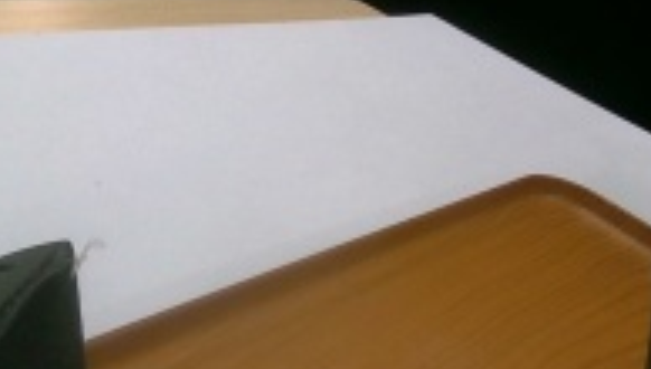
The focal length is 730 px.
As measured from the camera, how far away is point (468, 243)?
1.147ft

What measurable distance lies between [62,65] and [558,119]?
353mm

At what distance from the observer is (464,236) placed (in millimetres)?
352

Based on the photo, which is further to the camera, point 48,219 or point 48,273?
point 48,219

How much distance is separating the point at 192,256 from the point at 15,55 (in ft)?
0.577

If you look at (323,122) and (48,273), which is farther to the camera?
(323,122)

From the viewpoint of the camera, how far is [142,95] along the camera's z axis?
38.3 centimetres

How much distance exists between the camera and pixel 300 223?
324 millimetres

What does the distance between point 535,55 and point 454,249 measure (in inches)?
43.55

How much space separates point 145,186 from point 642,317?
0.234 metres

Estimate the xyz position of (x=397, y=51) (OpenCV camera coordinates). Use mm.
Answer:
(55, -101, 573)

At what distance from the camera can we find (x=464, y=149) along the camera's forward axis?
450mm

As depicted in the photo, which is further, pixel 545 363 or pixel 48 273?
pixel 545 363

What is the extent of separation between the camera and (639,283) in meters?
0.366

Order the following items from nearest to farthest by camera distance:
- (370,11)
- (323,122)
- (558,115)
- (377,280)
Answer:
(377,280) < (323,122) < (558,115) < (370,11)

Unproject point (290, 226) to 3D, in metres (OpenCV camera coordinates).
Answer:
(-0.016, 0.019, 0.320)

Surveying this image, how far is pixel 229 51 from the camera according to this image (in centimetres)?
47.2

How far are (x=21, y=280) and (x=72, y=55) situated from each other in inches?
13.63

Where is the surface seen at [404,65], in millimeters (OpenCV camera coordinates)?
(58, -88, 552)

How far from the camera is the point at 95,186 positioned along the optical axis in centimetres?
30.2

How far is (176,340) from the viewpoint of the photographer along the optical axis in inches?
9.21

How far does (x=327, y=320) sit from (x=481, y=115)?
0.284 metres

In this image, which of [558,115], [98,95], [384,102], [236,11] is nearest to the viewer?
[98,95]
